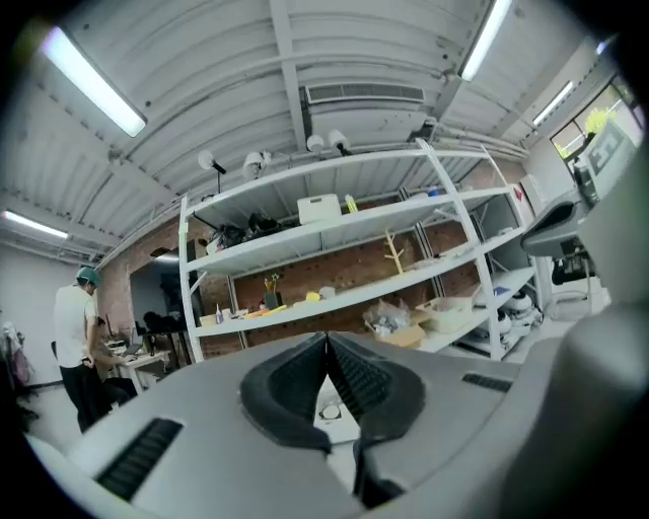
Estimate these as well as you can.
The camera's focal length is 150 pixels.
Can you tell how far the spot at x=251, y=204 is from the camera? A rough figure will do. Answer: Maybe 1.09 meters.
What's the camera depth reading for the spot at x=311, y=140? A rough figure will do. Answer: About 0.99 meters from the camera.
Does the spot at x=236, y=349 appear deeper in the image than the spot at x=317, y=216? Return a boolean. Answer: true
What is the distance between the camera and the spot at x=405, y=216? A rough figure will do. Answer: About 1.03 meters from the camera.
